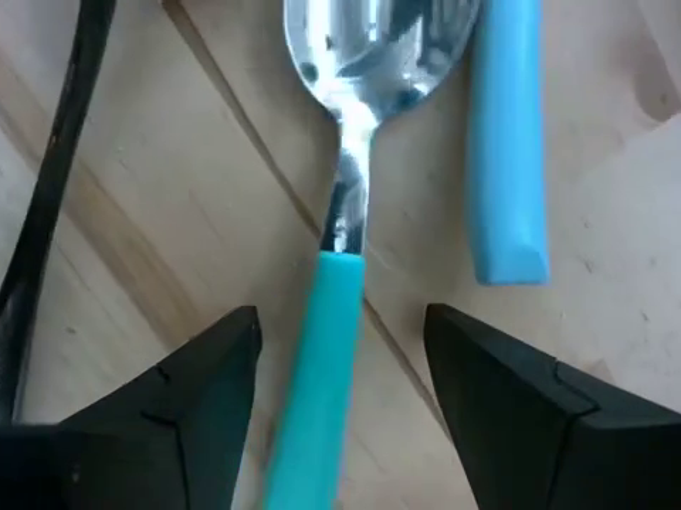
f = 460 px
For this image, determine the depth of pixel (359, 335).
0.107 metres
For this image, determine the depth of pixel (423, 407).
0.113 metres
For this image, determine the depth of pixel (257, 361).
0.105 metres
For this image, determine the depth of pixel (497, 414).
0.078 metres
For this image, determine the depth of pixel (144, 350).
0.101 metres
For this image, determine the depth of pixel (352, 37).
0.091 metres
